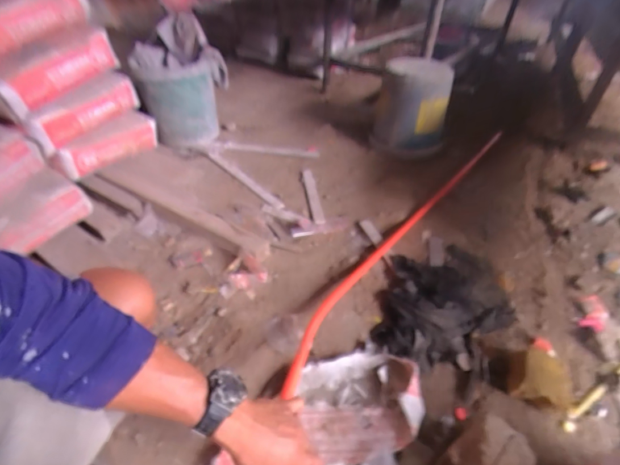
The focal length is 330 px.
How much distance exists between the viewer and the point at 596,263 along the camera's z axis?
0.974 m

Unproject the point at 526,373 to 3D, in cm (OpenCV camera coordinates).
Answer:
(44.4, 29.0, 66.6)

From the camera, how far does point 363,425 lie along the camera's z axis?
63.0 cm

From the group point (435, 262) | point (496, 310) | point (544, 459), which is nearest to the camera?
point (544, 459)

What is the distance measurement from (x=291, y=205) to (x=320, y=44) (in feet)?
4.312

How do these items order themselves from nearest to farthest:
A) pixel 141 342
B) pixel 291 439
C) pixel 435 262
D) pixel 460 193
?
pixel 141 342, pixel 291 439, pixel 435 262, pixel 460 193

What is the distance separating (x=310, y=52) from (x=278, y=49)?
15.85 inches

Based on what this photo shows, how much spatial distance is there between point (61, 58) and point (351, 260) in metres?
1.000

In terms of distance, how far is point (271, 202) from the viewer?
1275 millimetres

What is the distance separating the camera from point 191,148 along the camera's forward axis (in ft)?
4.756

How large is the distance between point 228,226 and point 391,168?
731mm

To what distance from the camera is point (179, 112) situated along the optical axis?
1.386 metres

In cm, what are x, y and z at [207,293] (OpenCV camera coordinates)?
(-28.5, 17.0, 91.5)

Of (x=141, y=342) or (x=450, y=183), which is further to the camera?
(x=450, y=183)

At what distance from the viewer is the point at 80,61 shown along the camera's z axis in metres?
0.956

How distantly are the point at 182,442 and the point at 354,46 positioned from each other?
2.415 meters

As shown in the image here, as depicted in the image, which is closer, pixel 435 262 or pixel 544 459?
pixel 544 459

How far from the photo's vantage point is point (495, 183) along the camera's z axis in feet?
4.170

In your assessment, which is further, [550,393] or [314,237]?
[314,237]

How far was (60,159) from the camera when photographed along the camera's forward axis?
1.030 m

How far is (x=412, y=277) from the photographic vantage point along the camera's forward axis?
34.60 inches

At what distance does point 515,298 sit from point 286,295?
61.9 cm

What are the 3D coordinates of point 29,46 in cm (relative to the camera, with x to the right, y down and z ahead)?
(-72.4, -48.2, 84.9)
